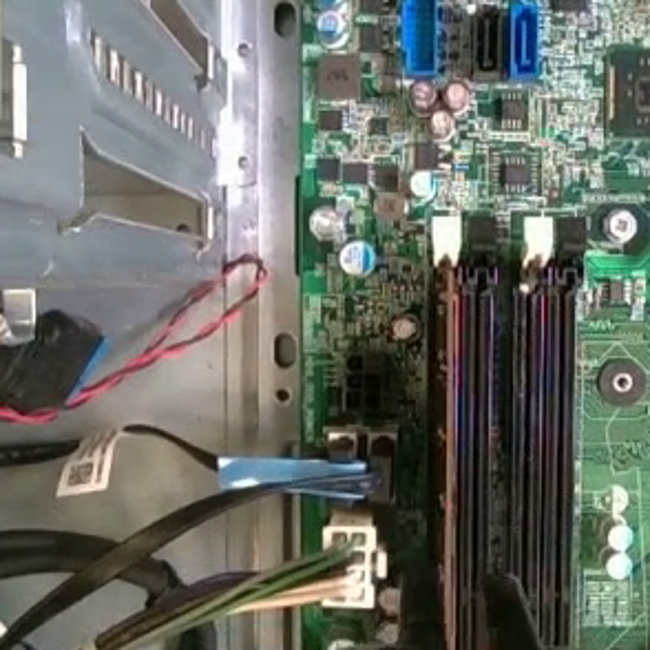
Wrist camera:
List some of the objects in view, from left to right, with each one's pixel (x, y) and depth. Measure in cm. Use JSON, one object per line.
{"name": "white power connector", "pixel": [357, 531], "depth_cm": 19.8}
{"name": "blue expansion slot", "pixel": [522, 18], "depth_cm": 20.9}

